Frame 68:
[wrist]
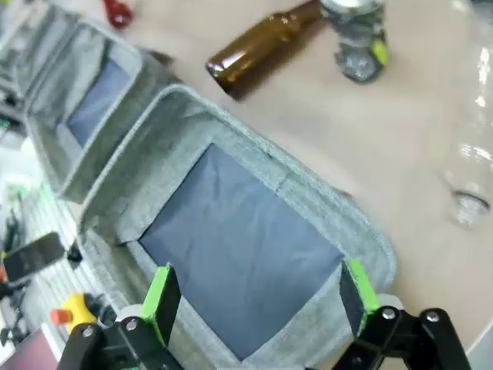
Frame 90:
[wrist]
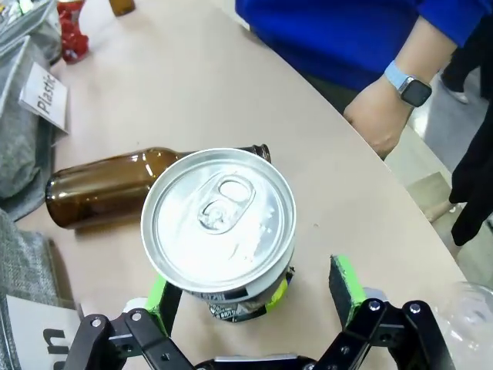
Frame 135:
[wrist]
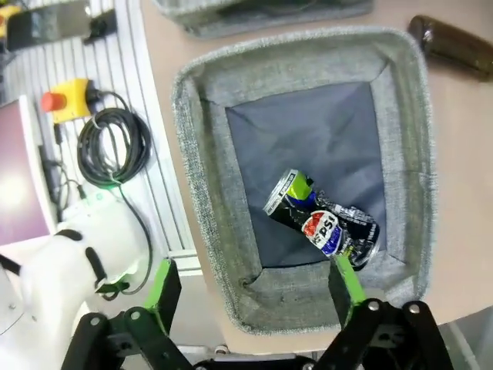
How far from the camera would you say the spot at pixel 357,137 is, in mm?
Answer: 283 millimeters
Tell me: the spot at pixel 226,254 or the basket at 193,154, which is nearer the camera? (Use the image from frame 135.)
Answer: the basket at 193,154
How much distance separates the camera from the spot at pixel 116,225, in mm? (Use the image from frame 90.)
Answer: 231 millimeters
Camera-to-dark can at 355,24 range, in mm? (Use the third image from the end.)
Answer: 227 millimeters
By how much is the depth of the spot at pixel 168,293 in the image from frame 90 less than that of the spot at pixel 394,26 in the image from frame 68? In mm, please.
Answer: 194 millimeters
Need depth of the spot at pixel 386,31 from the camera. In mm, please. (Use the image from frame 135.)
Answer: 178 millimeters
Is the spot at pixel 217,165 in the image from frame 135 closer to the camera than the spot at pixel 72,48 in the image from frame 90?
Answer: yes
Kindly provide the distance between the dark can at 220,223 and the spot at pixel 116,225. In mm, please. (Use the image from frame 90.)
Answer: 176 millimeters
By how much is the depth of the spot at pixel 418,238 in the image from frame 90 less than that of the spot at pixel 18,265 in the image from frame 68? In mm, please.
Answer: 306 millimeters
